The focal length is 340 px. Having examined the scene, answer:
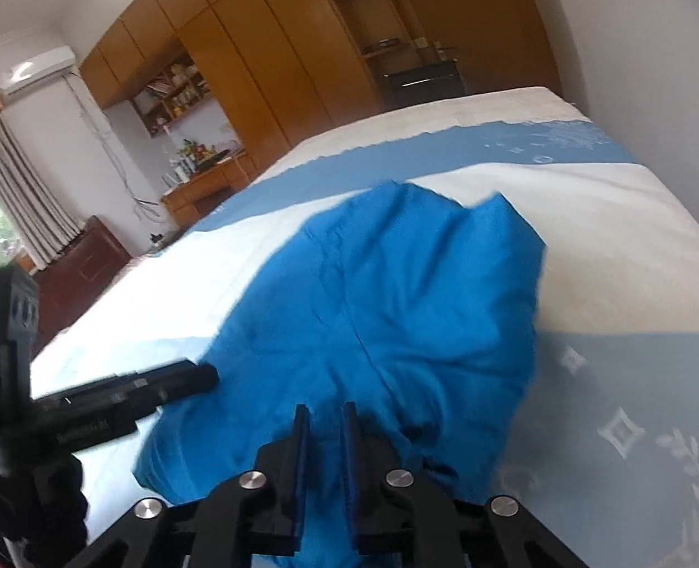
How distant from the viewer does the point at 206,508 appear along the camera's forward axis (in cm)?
6.0

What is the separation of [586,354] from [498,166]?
37.3cm

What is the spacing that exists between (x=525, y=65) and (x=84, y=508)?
10.233ft

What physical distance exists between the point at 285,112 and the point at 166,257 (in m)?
1.781

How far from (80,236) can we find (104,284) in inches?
17.75

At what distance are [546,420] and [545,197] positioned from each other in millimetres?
296

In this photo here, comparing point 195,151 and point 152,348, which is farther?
point 195,151

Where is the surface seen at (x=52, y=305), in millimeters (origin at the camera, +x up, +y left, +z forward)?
(-84, 2169, 1780)

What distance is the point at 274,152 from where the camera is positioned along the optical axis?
2.379 m

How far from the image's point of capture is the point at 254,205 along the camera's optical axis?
30.68 inches

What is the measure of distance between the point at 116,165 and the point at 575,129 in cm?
334.1

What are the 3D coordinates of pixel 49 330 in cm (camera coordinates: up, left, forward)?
(-26.2, 216.8, 173.1)

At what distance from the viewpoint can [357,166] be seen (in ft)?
2.329

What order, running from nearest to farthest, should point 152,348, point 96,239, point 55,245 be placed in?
point 152,348 < point 55,245 < point 96,239

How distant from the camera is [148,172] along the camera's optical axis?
2808 millimetres

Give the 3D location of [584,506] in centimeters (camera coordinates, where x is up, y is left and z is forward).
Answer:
(-11.0, -12.9, 11.7)

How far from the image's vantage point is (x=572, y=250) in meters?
0.273

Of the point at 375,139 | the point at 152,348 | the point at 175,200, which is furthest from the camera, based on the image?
the point at 175,200

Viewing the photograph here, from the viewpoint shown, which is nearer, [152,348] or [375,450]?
[375,450]

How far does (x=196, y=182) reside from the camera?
2699 mm

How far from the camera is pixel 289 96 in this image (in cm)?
205.7

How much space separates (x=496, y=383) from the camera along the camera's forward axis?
0.409ft

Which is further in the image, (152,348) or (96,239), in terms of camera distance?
(96,239)
